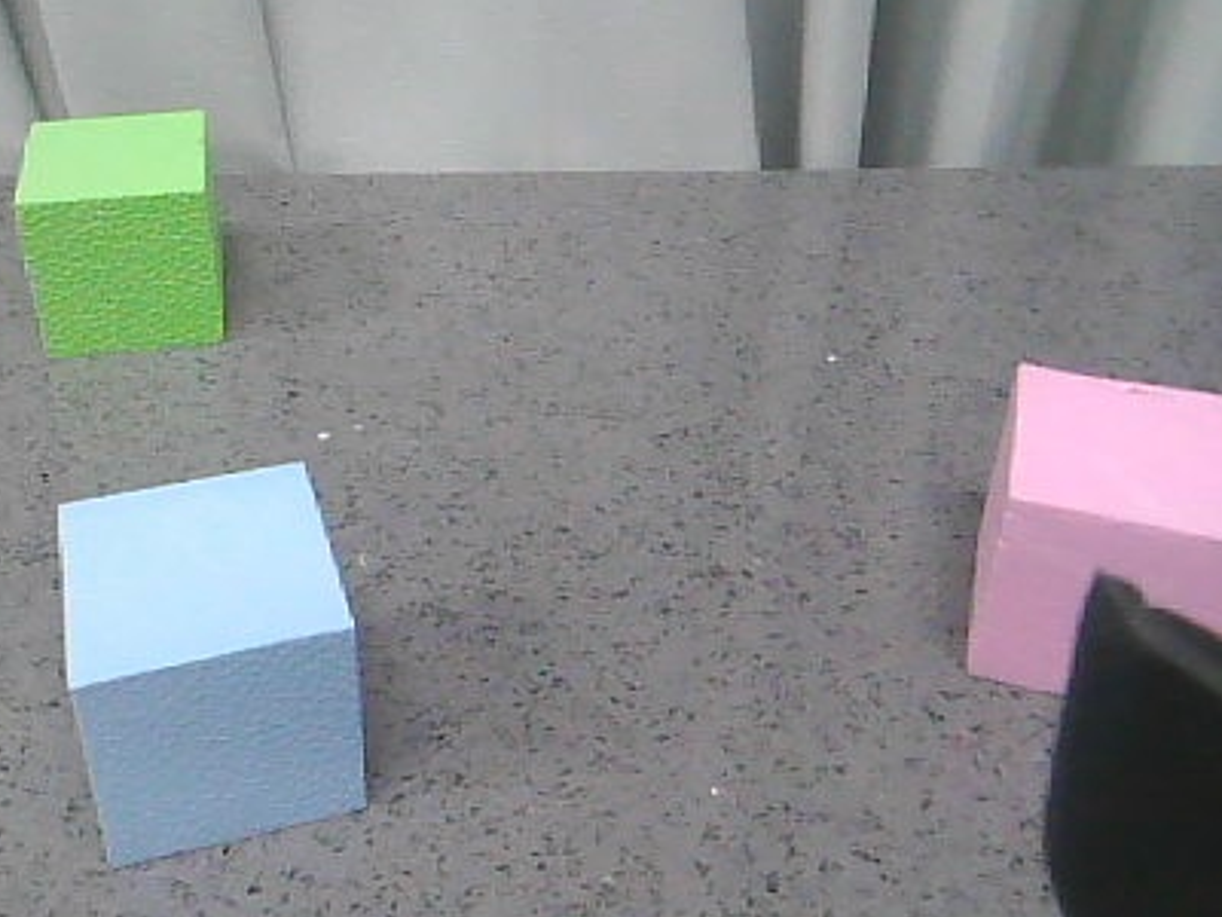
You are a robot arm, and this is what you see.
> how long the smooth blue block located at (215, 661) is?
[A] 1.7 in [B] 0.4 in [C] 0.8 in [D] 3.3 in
D
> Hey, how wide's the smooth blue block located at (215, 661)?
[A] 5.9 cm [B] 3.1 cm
A
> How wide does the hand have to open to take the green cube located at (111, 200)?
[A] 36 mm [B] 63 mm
B
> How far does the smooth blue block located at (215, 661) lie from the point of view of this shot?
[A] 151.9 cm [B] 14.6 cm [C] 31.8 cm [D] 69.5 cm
C
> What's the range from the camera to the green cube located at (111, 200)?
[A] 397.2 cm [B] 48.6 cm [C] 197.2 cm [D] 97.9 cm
B
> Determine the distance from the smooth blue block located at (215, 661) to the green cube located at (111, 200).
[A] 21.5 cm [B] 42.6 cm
A
